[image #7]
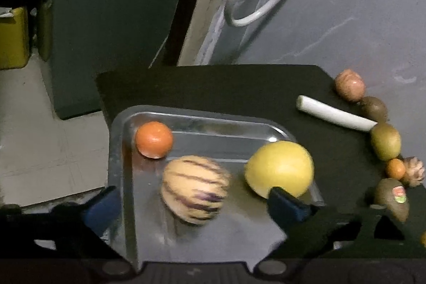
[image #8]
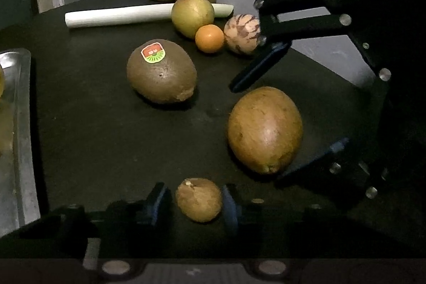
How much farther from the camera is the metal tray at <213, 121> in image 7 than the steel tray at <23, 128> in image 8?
10.4 cm
